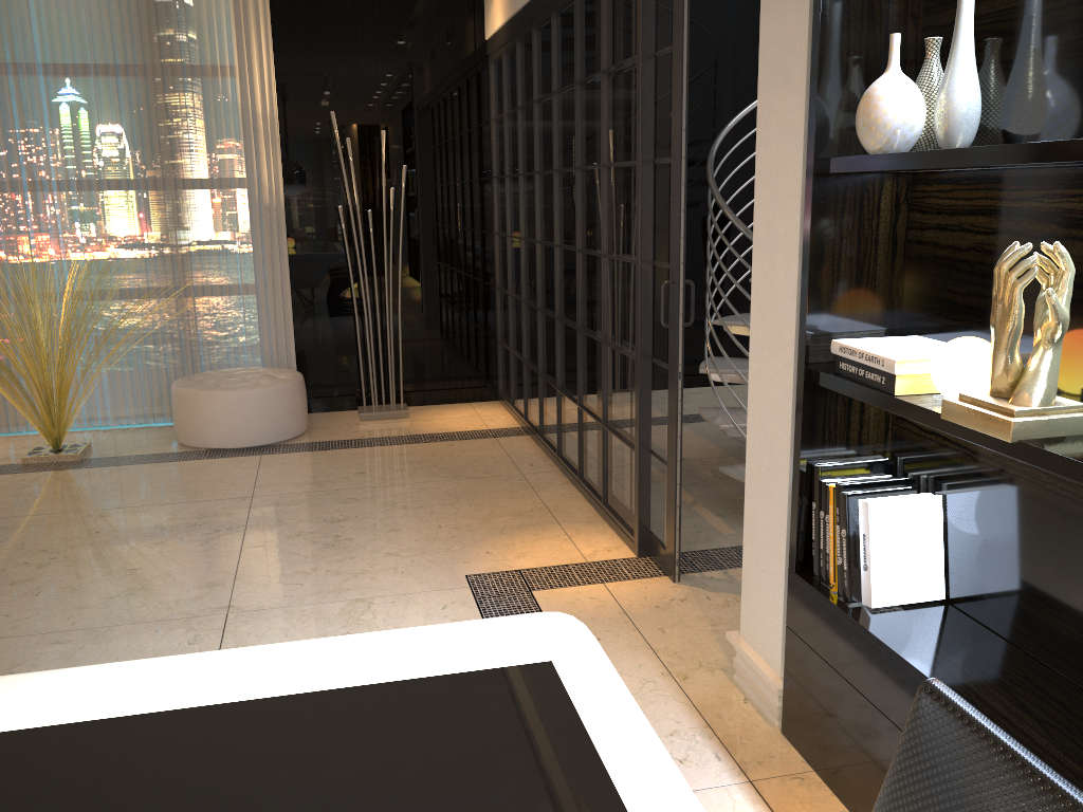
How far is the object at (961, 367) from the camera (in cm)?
174.8
